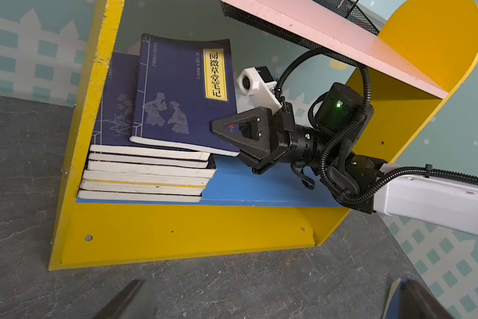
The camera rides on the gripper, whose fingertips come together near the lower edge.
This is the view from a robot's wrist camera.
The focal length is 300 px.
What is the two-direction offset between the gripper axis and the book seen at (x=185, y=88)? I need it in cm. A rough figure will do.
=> left 11 and down 5
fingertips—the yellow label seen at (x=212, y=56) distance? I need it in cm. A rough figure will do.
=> 40
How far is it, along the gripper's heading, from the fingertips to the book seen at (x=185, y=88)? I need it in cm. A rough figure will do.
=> 32
